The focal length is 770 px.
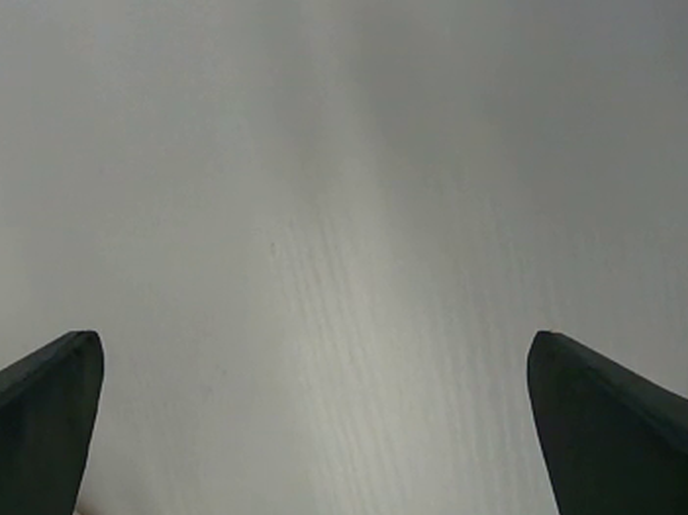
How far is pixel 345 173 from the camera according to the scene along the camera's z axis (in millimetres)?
273

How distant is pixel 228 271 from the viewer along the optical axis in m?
0.296

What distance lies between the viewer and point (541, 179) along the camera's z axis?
25.2cm

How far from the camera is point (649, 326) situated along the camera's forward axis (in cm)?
25.1

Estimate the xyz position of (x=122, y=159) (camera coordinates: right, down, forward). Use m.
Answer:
(-0.088, -0.039, 0.300)

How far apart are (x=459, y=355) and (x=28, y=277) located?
0.187m

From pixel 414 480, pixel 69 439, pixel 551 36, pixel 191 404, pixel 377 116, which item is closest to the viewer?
pixel 69 439

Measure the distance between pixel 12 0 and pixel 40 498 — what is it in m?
0.248

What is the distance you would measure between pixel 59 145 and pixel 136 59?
51 millimetres

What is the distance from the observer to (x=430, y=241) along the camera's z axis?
268 mm

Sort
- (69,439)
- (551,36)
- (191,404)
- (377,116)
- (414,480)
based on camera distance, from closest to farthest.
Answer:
(69,439)
(551,36)
(377,116)
(414,480)
(191,404)

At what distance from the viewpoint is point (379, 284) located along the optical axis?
277 millimetres

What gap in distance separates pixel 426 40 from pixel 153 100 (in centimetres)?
10.7

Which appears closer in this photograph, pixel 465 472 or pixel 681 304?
pixel 681 304

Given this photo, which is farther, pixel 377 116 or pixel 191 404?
pixel 191 404

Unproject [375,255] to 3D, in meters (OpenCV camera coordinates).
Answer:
(0.011, -0.001, 0.275)

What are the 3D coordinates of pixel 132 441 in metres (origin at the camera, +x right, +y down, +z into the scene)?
(-0.091, 0.079, 0.328)

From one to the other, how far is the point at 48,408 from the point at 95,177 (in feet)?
0.662

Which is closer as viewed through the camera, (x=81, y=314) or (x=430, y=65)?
(x=430, y=65)

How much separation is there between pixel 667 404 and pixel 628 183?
15.3cm

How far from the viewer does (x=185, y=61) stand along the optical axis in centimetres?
28.3

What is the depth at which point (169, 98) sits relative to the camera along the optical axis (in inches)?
11.36

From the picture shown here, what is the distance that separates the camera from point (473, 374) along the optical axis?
273mm
